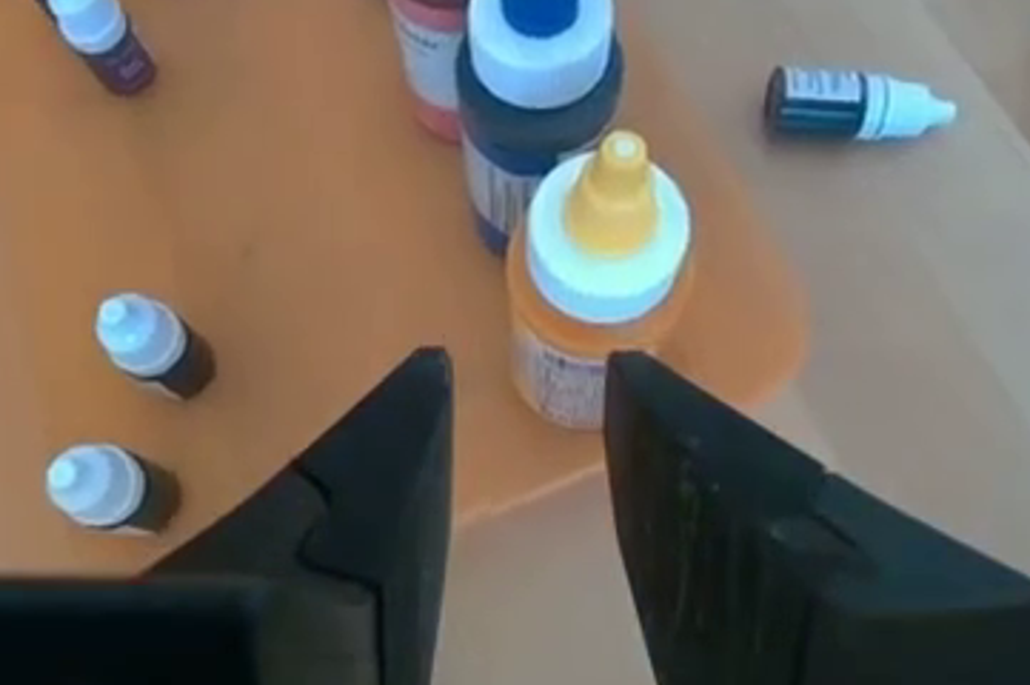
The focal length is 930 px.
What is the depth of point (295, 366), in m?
0.25
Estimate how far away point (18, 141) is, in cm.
28.5
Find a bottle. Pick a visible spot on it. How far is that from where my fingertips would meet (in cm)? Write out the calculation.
Where the fingertips would meet: pixel (536, 411), depth ≈ 10.9 cm
Bottle: pixel (543, 52), depth ≈ 17.0 cm
Ahead = object depth - fingertip depth = 17.0 - 10.9 = 6.1 cm
Right of the fingertips ≈ 0.7 cm
Down from the fingertips ≈ -5.5 cm
Distance = √(ahead² + right² + down²) = √(6.1² + 0.7² + (-5.5)²) = 8.2 cm
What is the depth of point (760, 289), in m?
0.25
